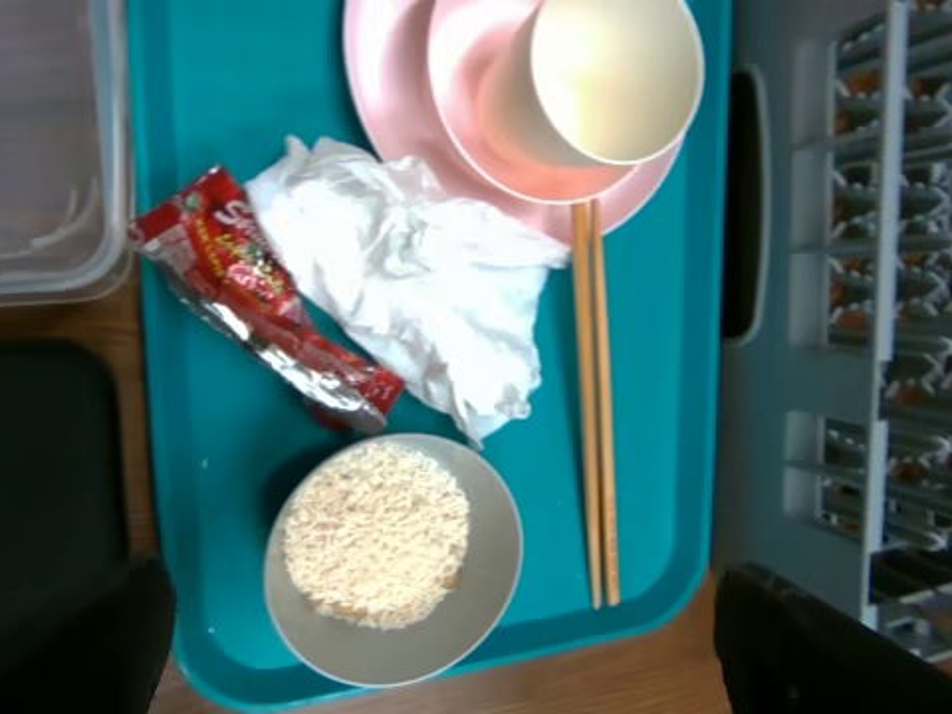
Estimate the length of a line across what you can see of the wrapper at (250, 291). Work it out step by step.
Actual size ~ 13.2 cm
Opposite edges: (173, 197), (367, 433)
Size in pixels = sqrt((367 - 173)**2 + (433 - 197)**2) = 306 px
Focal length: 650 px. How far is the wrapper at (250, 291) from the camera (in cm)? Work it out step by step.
Depth = focal length * actual size / size in pixels = 650 * 13.2 / 306 = 28.0 cm
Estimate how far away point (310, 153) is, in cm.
26.5
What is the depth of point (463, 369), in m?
0.31
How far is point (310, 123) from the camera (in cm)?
30.3
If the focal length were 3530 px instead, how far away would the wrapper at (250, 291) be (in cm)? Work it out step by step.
Depth = focal length * actual size / size in pixels = 3530 * 13.2 / 306 = 152.3 cm
